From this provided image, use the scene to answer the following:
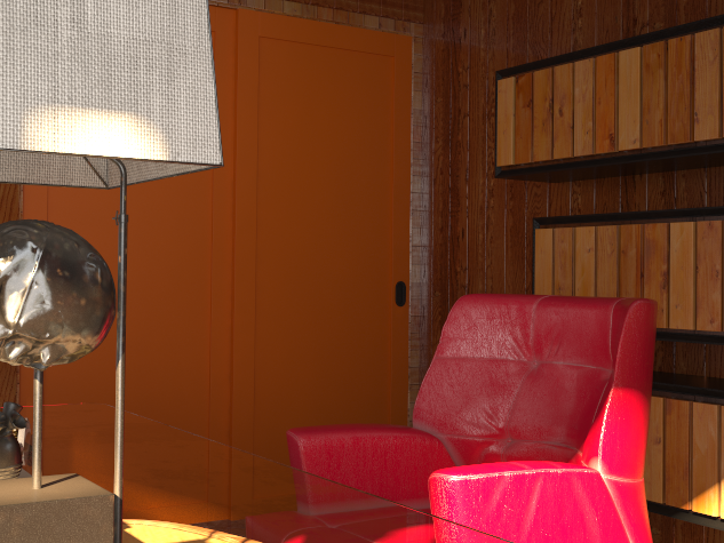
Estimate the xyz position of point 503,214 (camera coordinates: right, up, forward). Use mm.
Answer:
(567, 230, 4092)

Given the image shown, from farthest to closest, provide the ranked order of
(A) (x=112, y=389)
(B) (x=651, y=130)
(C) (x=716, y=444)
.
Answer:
1. (A) (x=112, y=389)
2. (B) (x=651, y=130)
3. (C) (x=716, y=444)

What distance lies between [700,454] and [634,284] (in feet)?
1.76

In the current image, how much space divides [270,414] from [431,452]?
1.89 m

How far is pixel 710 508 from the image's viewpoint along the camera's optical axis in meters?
2.89

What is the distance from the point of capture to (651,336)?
2.09 metres

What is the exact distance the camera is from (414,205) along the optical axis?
179 inches

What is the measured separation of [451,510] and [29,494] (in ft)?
3.06

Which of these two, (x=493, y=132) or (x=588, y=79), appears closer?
(x=588, y=79)

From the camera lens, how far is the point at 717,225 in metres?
2.88

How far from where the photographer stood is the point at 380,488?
2.27 meters

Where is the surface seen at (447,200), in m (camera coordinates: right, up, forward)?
(0.37, 0.31, 4.39)

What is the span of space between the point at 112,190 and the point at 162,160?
3.00 m

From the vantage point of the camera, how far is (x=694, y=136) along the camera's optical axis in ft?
9.66

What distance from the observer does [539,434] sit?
2.33 metres

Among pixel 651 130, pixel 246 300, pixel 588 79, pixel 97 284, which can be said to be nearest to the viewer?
pixel 97 284

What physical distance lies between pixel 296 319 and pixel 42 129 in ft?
11.1

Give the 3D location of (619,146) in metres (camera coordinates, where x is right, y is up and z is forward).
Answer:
(0.80, 0.39, 3.18)

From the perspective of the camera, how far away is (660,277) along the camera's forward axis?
3.04 m

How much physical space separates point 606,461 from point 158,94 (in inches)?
52.1

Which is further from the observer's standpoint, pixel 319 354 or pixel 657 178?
pixel 319 354

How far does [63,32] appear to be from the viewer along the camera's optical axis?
2.83ft

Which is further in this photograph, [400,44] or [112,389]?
[400,44]
